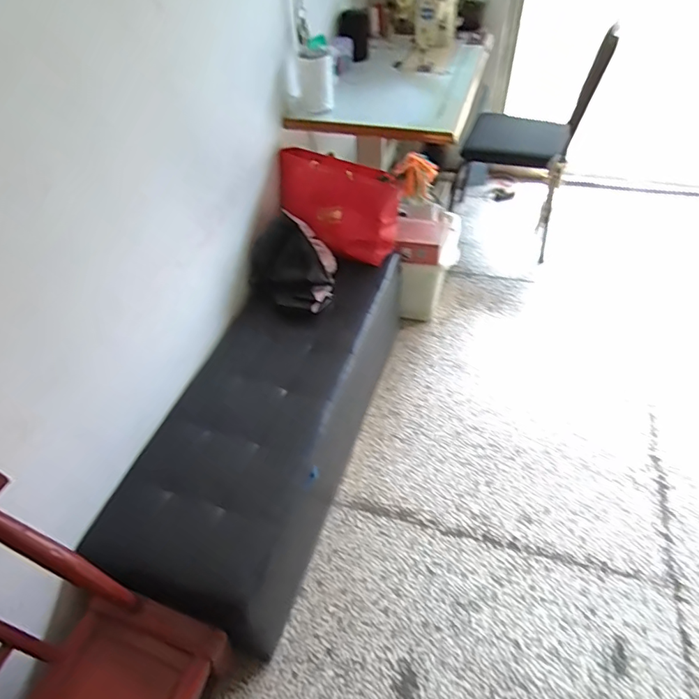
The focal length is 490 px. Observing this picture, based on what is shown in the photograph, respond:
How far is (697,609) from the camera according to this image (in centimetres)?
122.1

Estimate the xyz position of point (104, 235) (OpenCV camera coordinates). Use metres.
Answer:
(-0.479, -0.224, 0.962)

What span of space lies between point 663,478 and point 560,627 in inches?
23.21

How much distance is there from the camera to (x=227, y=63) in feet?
4.408

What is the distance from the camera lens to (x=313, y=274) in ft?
4.864

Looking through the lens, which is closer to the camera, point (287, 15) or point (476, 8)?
point (287, 15)

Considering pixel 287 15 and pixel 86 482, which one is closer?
pixel 86 482

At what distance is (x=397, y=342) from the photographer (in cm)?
188.2

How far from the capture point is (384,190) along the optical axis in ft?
4.892

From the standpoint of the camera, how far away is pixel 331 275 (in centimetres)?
155.1

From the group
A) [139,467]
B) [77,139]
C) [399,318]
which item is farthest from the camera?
[399,318]

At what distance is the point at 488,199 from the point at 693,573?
2033 millimetres

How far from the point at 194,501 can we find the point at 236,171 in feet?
3.089

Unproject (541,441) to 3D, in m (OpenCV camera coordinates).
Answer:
(0.626, 0.301, 1.598)

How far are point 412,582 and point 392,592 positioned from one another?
0.195ft

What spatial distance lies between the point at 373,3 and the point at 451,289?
4.663 ft

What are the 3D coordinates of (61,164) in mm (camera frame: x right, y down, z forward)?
(-497, -320, 848)

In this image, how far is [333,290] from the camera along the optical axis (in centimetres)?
153.4

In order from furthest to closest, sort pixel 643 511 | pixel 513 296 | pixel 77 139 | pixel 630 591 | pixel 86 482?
pixel 513 296
pixel 643 511
pixel 630 591
pixel 86 482
pixel 77 139

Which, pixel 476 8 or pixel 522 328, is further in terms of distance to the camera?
pixel 476 8

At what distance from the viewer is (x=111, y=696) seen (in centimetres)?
89.0

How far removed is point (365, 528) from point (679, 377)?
1369 millimetres

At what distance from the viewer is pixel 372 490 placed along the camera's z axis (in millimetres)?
1488
